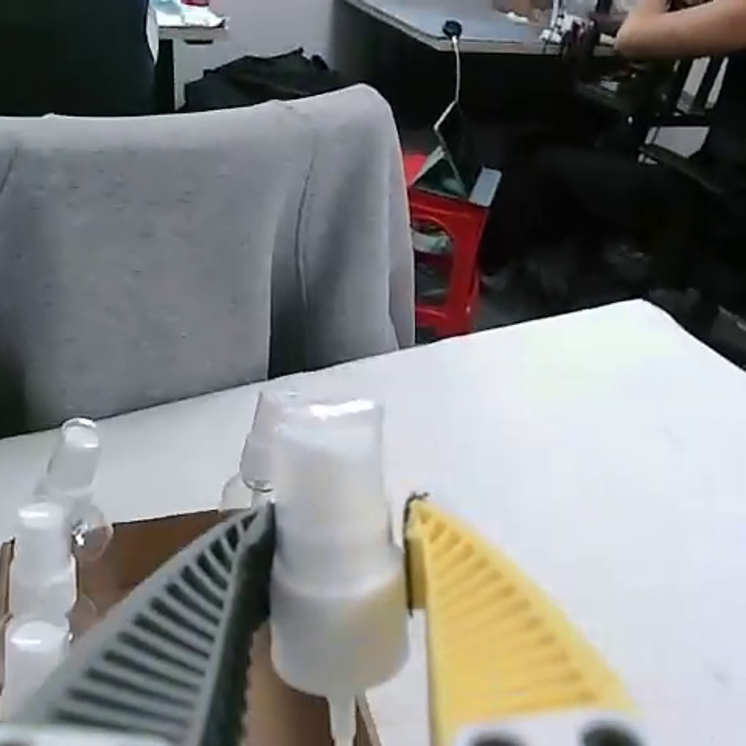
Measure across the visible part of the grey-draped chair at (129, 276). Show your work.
Actual size ~ 21.7 cm
Endpoints: (121, 118), (136, 407)
Size in pixels = sqrt((136 - 121)**2 + (407 - 118)**2) = 289 px
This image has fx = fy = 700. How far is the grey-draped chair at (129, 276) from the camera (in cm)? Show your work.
Depth = focal length * actual size / size in pixels = 700 * 21.7 / 289 = 52.6 cm
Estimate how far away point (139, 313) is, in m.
0.524
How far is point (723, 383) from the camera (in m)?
0.644
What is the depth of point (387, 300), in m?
0.653
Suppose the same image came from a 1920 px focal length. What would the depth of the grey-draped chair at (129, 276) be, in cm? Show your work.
Depth = focal length * actual size / size in pixels = 1920 * 21.7 / 289 = 144.2 cm
